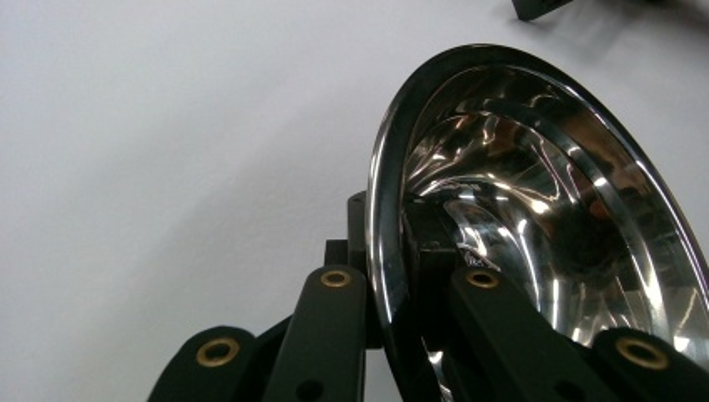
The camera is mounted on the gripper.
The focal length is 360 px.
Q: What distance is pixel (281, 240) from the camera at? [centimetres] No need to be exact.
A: 19 centimetres
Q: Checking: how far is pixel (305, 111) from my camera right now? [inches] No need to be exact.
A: 9 inches
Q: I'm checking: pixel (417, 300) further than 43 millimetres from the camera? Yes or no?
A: yes
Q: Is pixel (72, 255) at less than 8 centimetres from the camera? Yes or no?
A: no
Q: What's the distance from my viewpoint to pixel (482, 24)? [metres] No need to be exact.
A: 0.27 metres
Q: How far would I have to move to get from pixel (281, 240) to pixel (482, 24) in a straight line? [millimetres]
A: 221 millimetres
